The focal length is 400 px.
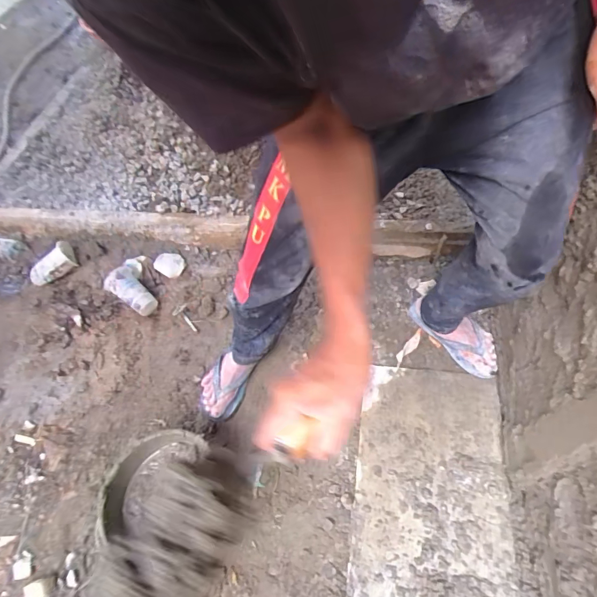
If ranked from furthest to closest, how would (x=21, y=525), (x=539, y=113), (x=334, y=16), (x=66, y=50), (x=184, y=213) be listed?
(x=66, y=50)
(x=184, y=213)
(x=21, y=525)
(x=539, y=113)
(x=334, y=16)

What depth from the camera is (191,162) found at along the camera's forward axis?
1.360 metres

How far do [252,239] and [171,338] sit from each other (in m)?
0.647

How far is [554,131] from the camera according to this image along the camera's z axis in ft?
1.667

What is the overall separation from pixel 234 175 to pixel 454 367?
2.941 feet

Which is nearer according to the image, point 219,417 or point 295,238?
point 295,238

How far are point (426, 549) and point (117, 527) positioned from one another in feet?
2.086

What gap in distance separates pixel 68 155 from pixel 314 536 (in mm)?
1565

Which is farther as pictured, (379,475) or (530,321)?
(379,475)

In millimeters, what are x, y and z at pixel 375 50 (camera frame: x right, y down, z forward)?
(47, -150, 240)

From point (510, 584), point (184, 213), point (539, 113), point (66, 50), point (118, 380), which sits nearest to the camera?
point (539, 113)

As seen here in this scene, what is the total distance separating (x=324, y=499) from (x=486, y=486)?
0.363 meters

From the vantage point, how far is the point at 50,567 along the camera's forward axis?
87.4 centimetres

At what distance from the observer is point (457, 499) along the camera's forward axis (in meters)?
0.874

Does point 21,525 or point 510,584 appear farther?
point 21,525

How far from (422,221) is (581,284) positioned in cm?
55.4

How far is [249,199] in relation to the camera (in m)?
1.274

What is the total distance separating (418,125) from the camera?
52.1cm

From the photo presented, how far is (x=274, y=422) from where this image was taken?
0.365 metres

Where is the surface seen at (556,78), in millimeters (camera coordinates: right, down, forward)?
(309, -263, 475)

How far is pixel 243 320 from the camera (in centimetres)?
84.7

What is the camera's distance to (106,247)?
1.377 metres

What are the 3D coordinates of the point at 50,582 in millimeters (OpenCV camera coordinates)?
(-536, 615, 857)
